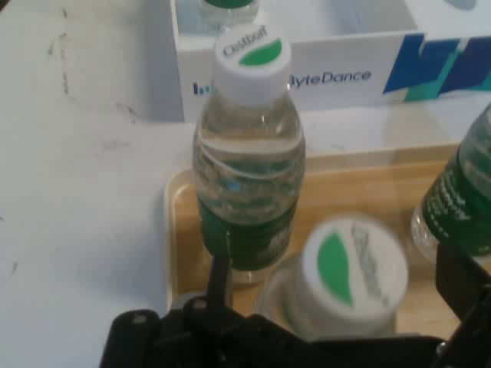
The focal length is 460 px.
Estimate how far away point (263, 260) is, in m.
0.288
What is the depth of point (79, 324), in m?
0.308
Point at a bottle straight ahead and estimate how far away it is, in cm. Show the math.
Location: (247, 160)
Edge pixels: (193, 142), (304, 142)
Apparent size = 304 - 193 = 111 px
Physical size ≈ 5.4 cm
Distance from the camera = focal length · physical size / apparent size = 460 · 5.4 / 111 = 22.4 cm
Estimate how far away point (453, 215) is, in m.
0.293
